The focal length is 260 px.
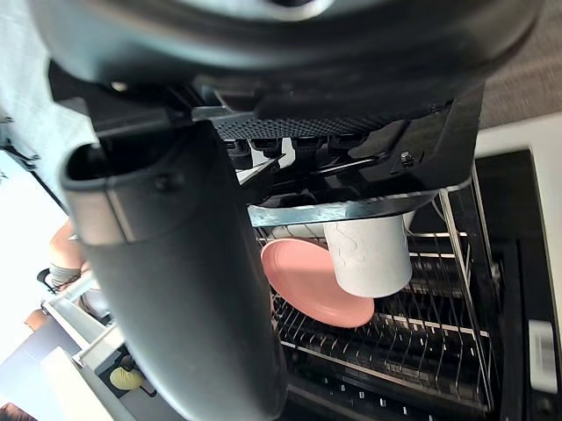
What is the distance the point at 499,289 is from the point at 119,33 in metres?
0.333

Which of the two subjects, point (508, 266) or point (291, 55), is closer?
point (291, 55)

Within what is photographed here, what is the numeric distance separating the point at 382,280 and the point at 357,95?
0.711 feet

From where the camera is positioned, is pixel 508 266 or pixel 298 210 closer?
pixel 298 210

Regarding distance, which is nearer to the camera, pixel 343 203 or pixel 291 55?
pixel 291 55

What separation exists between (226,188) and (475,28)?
0.172 ft

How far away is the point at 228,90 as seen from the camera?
0.050 metres

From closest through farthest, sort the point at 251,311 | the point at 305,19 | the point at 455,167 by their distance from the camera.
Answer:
the point at 305,19
the point at 251,311
the point at 455,167

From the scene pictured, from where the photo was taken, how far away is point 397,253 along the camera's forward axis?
0.232 meters

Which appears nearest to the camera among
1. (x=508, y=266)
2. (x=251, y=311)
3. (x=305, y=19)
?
(x=305, y=19)

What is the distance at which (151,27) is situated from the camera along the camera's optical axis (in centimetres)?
3.8

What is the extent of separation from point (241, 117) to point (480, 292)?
290 mm

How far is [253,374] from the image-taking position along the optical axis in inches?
2.60

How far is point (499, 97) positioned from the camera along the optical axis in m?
0.530

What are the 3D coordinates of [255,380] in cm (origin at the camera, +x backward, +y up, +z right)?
(-6.7, -4.2, -0.8)

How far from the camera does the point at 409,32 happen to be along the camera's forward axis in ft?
0.128

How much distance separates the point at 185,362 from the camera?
0.058 meters

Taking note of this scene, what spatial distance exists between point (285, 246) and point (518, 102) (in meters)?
0.546

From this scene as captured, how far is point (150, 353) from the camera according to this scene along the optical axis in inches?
2.24

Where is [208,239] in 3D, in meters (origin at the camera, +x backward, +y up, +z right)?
(-0.055, -0.005, -0.016)

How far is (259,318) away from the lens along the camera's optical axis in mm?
67

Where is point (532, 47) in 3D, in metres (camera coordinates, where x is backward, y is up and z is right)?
(-0.463, 0.303, 0.447)

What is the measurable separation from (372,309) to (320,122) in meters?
0.330
